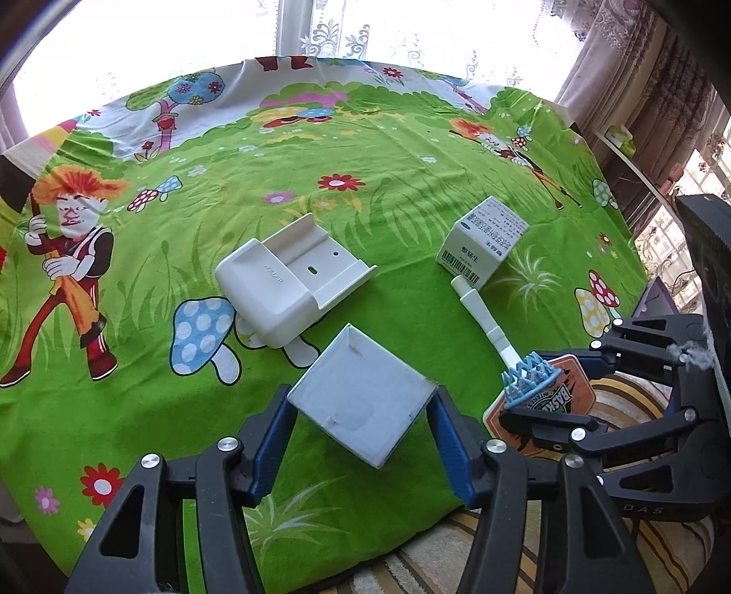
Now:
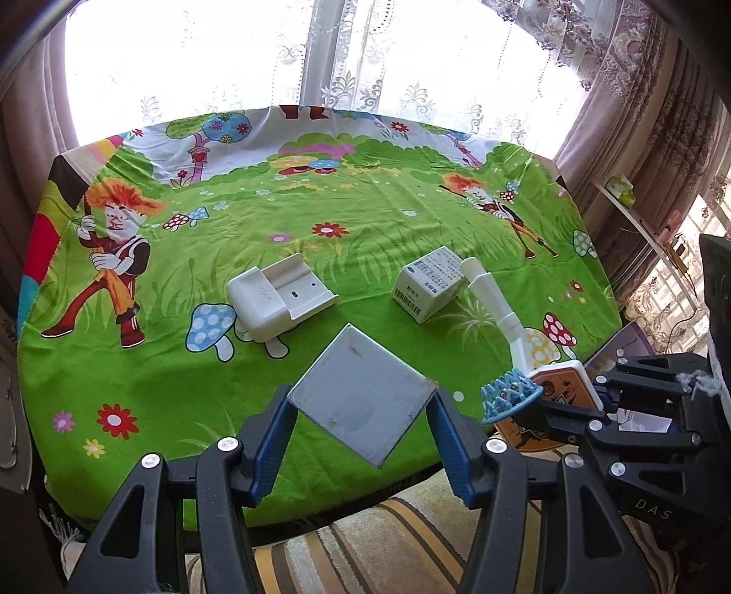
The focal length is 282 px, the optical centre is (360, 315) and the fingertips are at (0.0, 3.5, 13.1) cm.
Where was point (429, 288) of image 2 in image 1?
[491, 249]
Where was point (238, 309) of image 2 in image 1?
[236, 301]
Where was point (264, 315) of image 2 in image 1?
[278, 310]
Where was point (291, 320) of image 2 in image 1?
[318, 310]
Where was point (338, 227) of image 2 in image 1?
[351, 179]
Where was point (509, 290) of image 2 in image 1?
[552, 247]
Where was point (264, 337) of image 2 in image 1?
[282, 340]
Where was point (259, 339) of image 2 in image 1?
[274, 343]
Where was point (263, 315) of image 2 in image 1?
[277, 308]
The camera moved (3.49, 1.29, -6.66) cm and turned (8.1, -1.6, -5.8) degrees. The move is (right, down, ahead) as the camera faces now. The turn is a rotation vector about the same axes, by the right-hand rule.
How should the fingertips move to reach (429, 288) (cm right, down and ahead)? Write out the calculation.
In image 1: (491, 249)
Lens distortion: too large to triangulate
Depth ≈ 23.1 cm
Right of the camera ≈ 5.8 cm
Down from the camera ≈ -2.3 cm
From the fingertips = (right, down, depth) − fingertips = (5.8, -2.3, 23.1) − (0.0, 3.5, 13.1) = (5.8, -5.8, 10.0) cm
Between the fingers? no
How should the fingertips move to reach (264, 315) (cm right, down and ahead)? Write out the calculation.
In image 1: (278, 310)
Lens distortion: small
With the camera's turn undone = (278, 310) rotated by (-8.1, 1.6, 5.8) degrees = (285, 342)
Disparity in y = 342 − 315 = 27 px
Pixels from centre = 342 − 315 = 27 px
Depth = (focal length × move down − pixels from centre × move ahead) / disparity = (282 × 1.29 − 27 × (-6.66)) / 27 = (363.78 − (-179.82)) / 27 = 543.6 / 27 = 20.1 cm
Right of the camera ≈ -7.1 cm
Down from the camera ≈ 0.0 cm
From the fingertips = (right, down, depth) − fingertips = (-7.1, 0.0, 20.1) − (0.0, 3.5, 13.1) = (-7.1, -3.5, 7.0) cm
Between the fingers? no
